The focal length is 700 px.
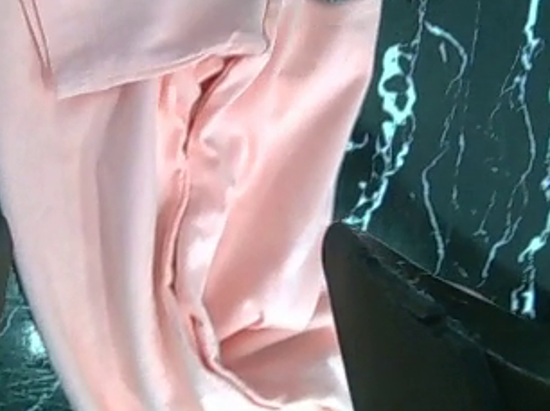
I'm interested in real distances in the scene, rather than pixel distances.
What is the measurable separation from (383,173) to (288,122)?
0.078m

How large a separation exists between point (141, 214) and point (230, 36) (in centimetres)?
9.0

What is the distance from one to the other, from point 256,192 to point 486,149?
0.159 metres

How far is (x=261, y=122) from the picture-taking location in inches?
13.41

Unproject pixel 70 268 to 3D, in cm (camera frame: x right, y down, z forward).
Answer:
(-9.4, 2.9, 31.9)

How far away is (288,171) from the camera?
0.355 meters

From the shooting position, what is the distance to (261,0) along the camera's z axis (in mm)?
312

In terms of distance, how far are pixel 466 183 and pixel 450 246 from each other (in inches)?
1.54

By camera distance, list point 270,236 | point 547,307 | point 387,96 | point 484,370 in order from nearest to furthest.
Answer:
point 484,370 < point 270,236 < point 387,96 < point 547,307

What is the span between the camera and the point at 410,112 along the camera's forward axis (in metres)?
0.400

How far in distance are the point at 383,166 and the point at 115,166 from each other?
0.157 meters

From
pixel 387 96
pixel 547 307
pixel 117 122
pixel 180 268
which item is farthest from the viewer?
pixel 547 307

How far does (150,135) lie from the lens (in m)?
0.311

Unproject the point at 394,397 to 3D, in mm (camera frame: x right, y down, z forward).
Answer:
(18, 29, 112)

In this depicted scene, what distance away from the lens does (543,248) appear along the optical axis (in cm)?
48.5

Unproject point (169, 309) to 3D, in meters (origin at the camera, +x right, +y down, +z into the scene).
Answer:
(-0.050, 0.049, 0.331)

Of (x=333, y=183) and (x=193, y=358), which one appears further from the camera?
(x=333, y=183)

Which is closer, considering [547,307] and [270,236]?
[270,236]

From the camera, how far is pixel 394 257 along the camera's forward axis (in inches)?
4.81

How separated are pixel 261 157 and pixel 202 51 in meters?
0.074

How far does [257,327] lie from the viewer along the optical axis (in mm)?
350

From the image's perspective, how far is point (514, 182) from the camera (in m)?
0.455

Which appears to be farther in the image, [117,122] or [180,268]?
[180,268]
